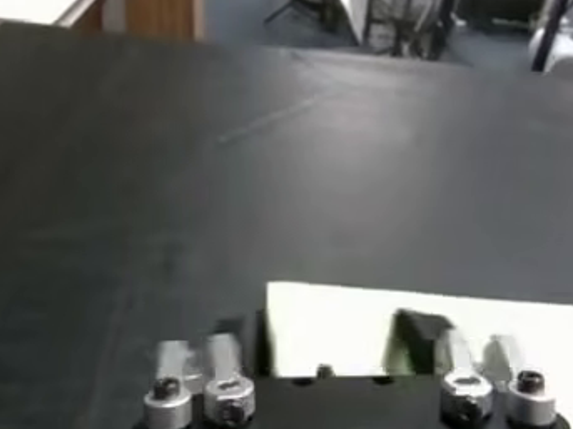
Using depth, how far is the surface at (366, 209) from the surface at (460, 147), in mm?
around 118 mm
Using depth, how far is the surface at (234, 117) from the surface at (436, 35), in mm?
around 1982 mm
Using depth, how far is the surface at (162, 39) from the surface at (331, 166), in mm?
around 240 mm
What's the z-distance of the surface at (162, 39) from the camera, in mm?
around 498 mm
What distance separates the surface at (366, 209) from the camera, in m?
around 0.316 m
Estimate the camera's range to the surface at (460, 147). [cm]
around 39.1 cm
